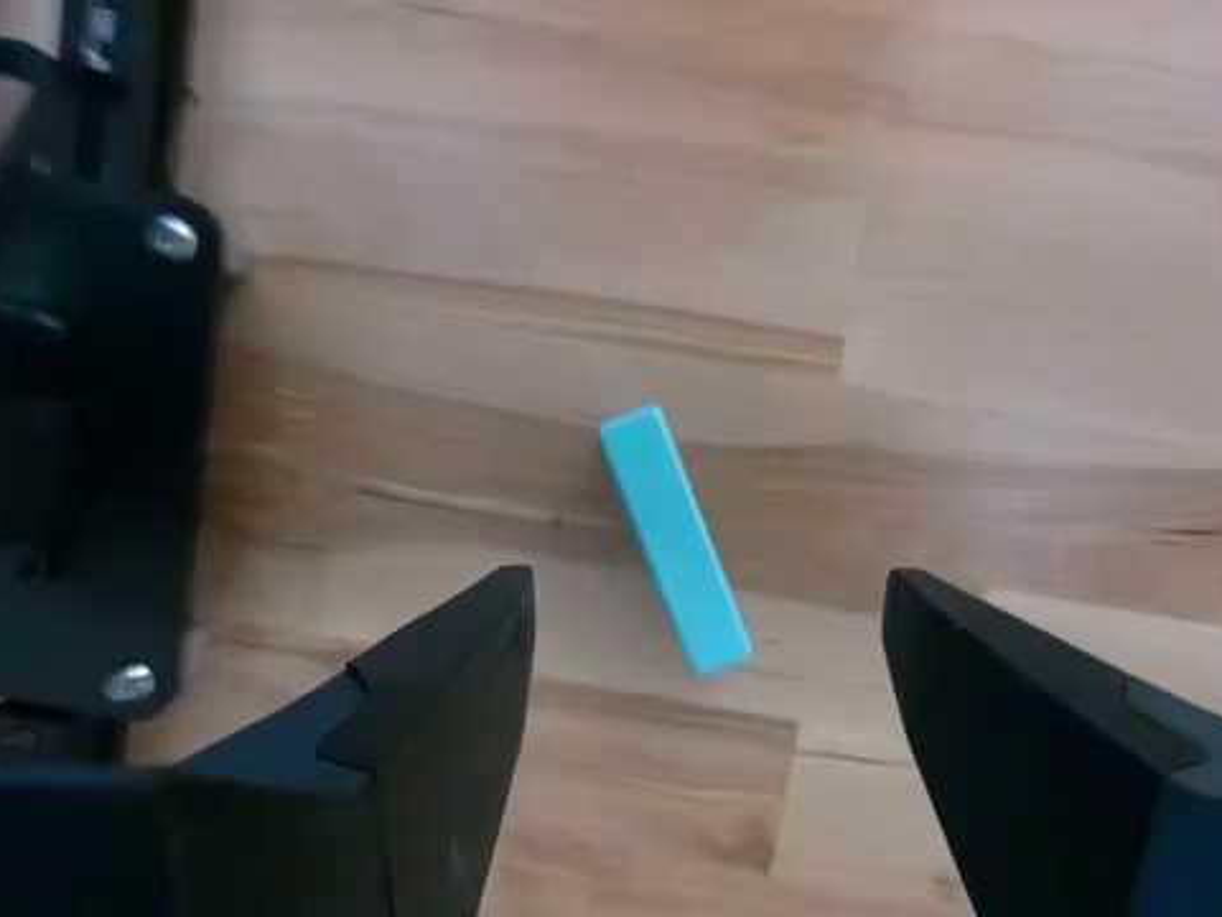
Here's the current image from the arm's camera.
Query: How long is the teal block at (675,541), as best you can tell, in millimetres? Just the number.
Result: 61
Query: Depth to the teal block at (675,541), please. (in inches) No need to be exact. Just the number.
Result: 7
